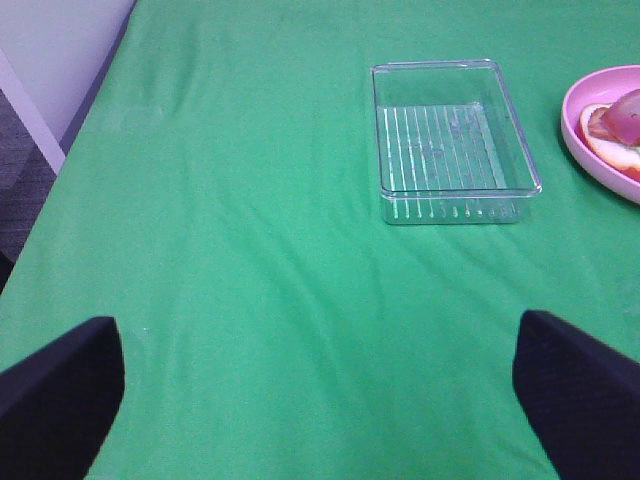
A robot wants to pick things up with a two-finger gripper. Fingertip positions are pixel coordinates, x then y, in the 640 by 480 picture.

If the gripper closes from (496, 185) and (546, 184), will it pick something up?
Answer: No

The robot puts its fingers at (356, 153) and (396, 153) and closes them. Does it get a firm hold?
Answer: Yes

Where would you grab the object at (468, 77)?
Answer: [[479, 128], [525, 127]]

